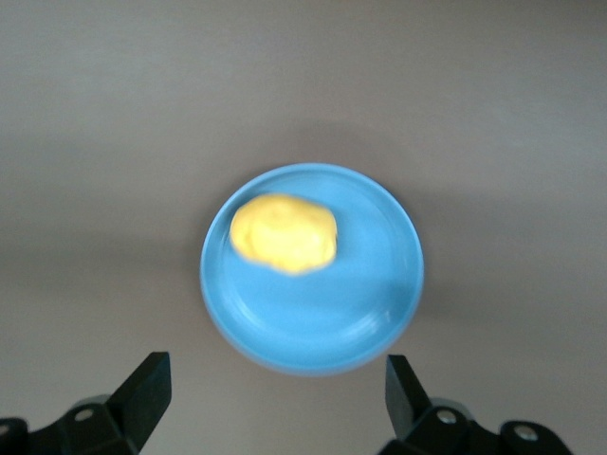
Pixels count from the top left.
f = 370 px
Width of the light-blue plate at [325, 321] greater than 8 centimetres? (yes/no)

Yes.

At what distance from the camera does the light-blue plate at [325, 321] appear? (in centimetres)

35.8 centimetres.

